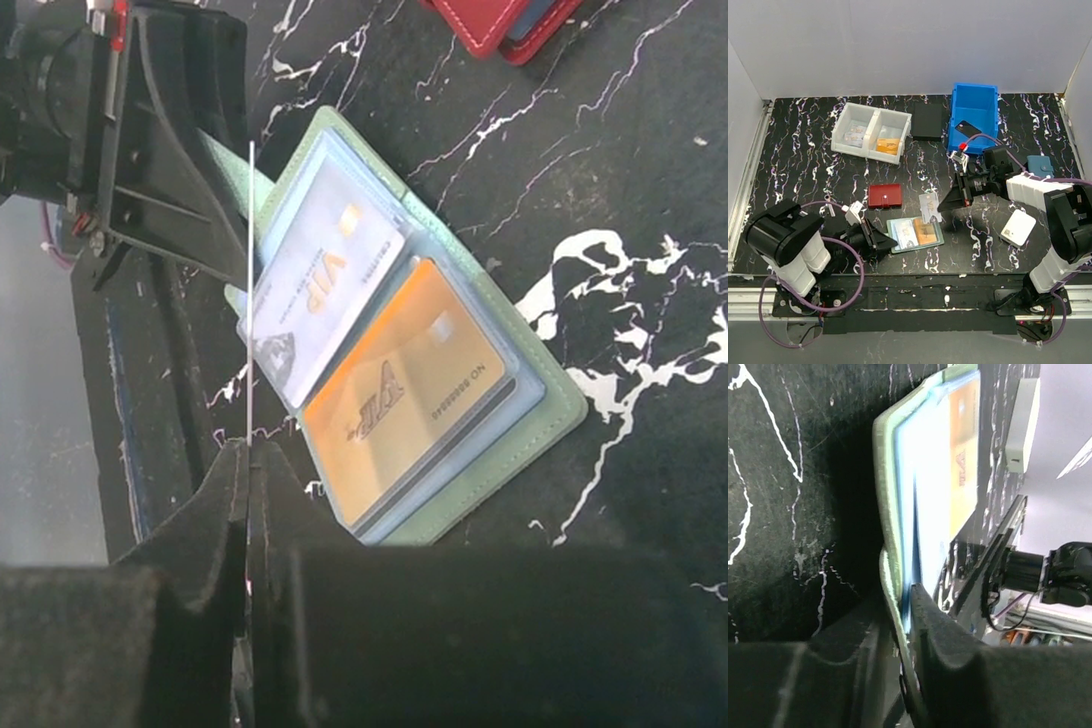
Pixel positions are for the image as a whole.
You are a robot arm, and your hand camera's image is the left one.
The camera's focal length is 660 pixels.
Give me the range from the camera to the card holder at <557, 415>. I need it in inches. Roughly 7.8 in.
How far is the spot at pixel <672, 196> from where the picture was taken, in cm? Roughly 18.2 cm.
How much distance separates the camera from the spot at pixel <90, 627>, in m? Roughly 0.036 m.
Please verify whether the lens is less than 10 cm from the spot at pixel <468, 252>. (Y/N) N.
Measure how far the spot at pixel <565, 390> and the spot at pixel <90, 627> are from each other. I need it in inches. Roughly 7.0 in.
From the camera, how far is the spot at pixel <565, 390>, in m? Roughly 0.198 m.
